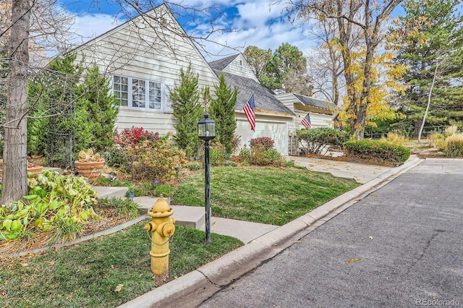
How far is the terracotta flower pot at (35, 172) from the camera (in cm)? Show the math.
Edges: (26, 169), (42, 169)
Physical size ≈ 28.1 cm
Size in the image = 42 - 26 = 16 px
Focal length ≈ 260 px
Depth = focal length · physical size / size in the image = 260 · 28.1 / 16 = 456.6 cm
